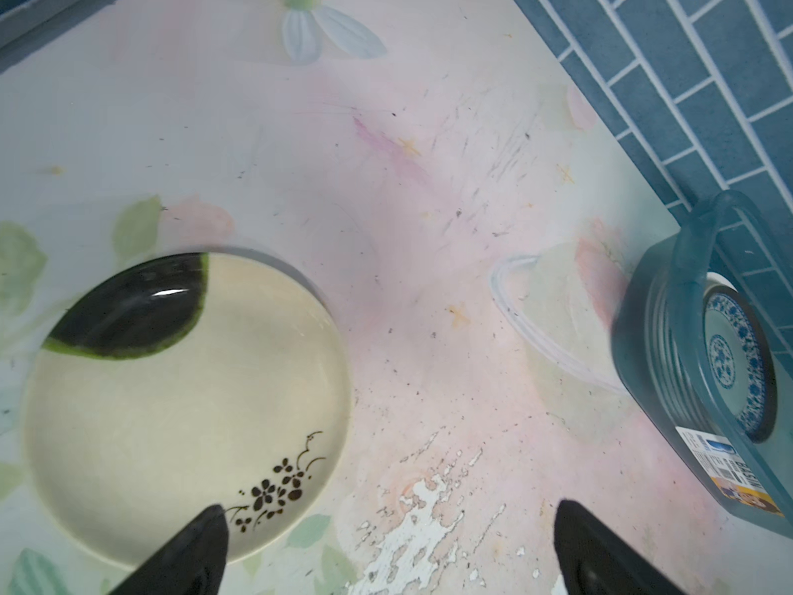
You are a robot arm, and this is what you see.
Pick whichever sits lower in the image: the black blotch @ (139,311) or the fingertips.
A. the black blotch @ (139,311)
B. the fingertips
B
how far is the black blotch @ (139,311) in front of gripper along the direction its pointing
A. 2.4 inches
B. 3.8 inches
B
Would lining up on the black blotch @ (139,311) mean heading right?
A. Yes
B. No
B
